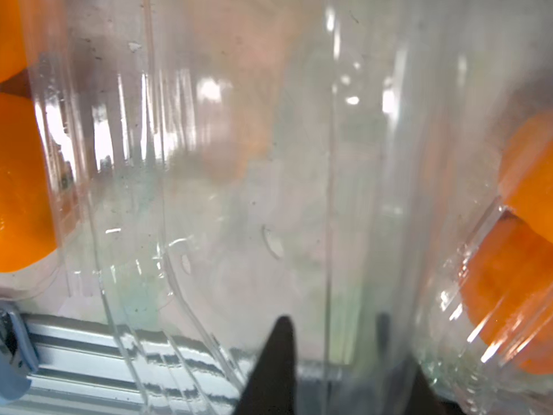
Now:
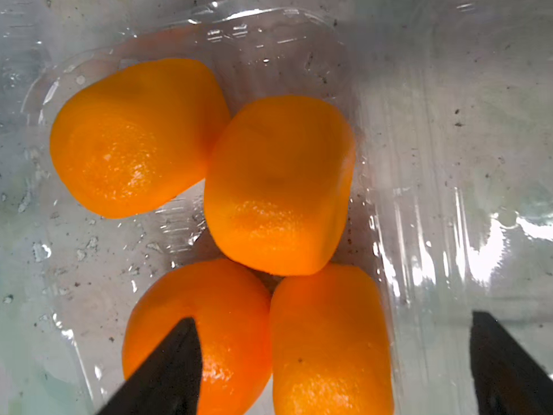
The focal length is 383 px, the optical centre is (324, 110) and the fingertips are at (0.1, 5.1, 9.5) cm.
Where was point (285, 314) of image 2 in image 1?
out of view
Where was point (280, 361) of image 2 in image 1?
out of view
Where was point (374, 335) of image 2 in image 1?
[18, 165]
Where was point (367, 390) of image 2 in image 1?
out of view
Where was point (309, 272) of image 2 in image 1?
out of view
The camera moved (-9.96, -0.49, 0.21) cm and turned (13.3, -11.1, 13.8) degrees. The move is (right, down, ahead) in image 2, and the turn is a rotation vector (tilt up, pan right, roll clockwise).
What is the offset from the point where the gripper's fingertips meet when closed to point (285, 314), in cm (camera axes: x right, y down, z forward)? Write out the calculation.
Same point in image 1: out of view, so can't triangulate
Depth by eye ~ 16.4 cm
Right of the camera ~ -1.7 cm
Down from the camera ~ 8.1 cm
Offset = (right, down, depth) - fingertips = (-1.7, 8.1, 16.4) - (0.1, 5.1, 9.5) = (-1.8, 3.0, 6.9) cm
Would closing now pinch that exact spot? no
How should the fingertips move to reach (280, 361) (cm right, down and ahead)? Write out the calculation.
Same point in image 1: out of view, so can't triangulate
Depth by eye ~ 15.6 cm
Right of the camera ~ -1.8 cm
Down from the camera ~ 9.6 cm
Offset = (right, down, depth) - fingertips = (-1.8, 9.6, 15.6) - (0.1, 5.1, 9.5) = (-1.9, 4.5, 6.1) cm
Would closing now pinch that exact spot? no
